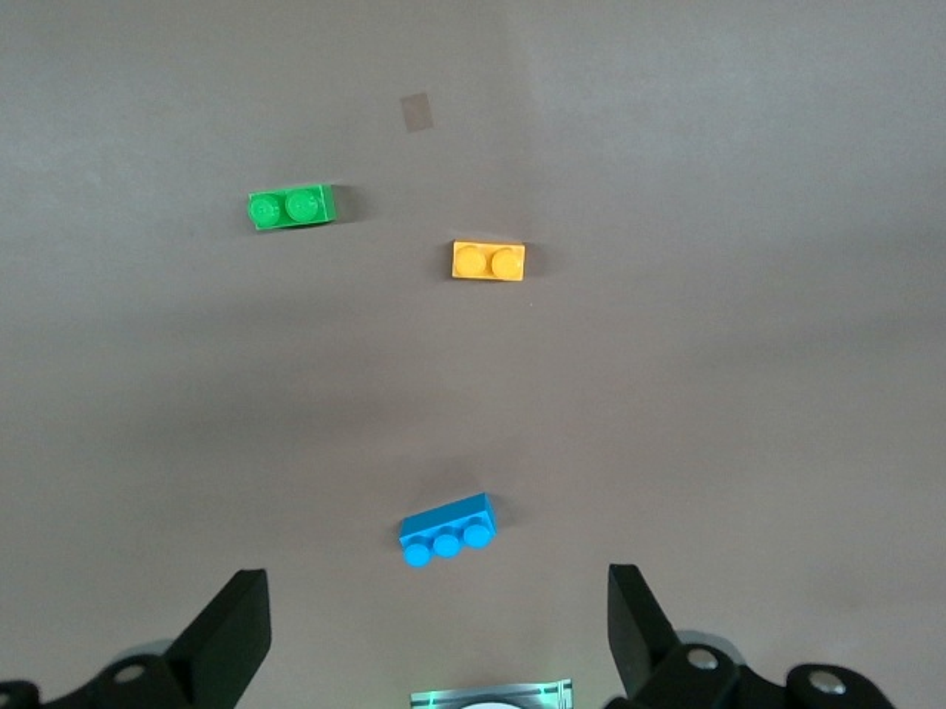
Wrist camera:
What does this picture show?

A few small, colorful toy bricks lie spread out on a plain grey surface, with black gripper fingers at the bottom edge.

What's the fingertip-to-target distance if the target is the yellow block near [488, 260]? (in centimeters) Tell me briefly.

It's 37.2 centimeters.

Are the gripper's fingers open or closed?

The gripper's fingers are open.

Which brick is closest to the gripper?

the blue one

